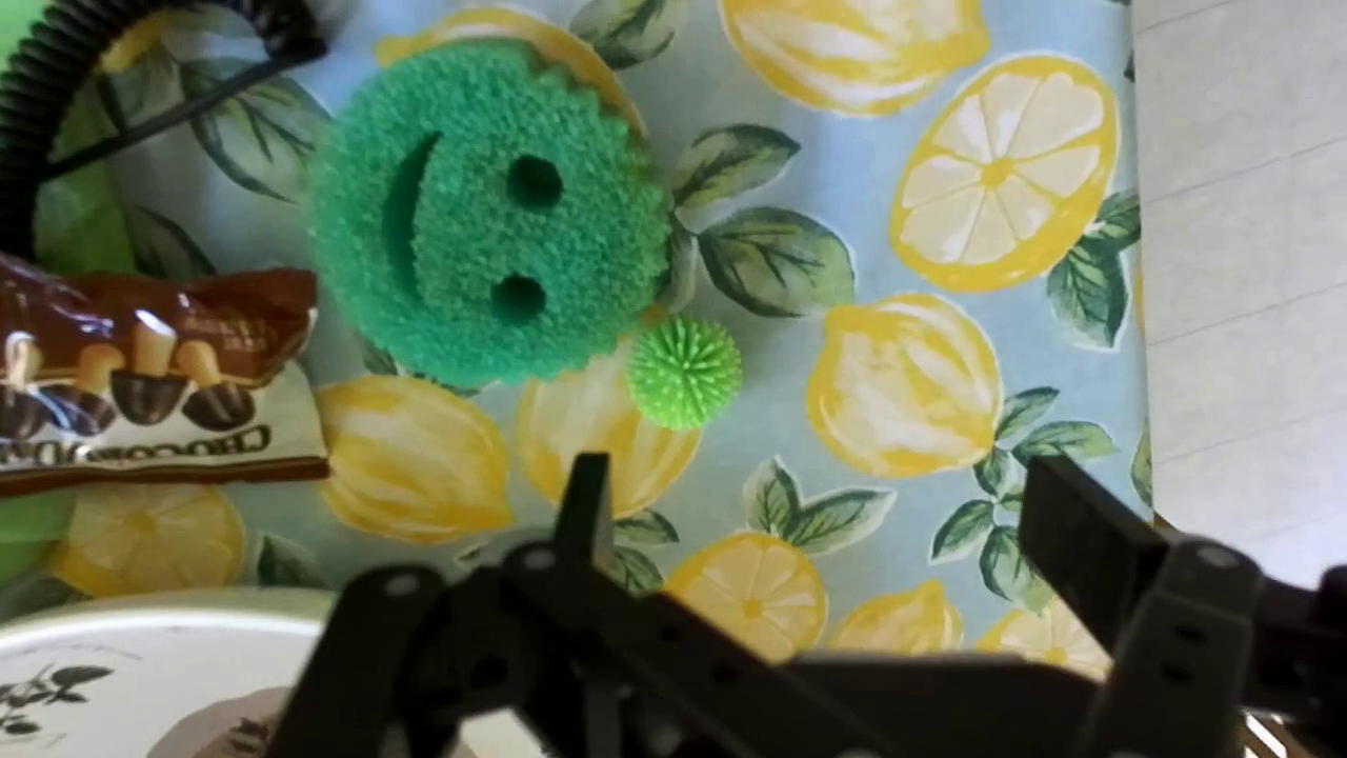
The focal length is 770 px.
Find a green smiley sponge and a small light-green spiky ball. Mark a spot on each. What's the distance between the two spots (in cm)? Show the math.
Green smiley sponge: pixel (462, 232), depth ~ 21.3 cm
Small light-green spiky ball: pixel (686, 373), depth ~ 24.6 cm
Difference in the image plane ~ 7.3 cm
Depth difference = 24.6 - 21.3 = 3.3 cm
Total distance = sqrt(difference in the image plane**2 + depth difference**2) = sqrt(7.3**2 + 3.3**2) = 8.0 cm
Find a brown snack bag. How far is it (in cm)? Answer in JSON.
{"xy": [157, 370], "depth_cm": 23.5}
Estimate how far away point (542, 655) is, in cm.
11.7
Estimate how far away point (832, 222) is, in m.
0.255
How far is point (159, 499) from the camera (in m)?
0.288
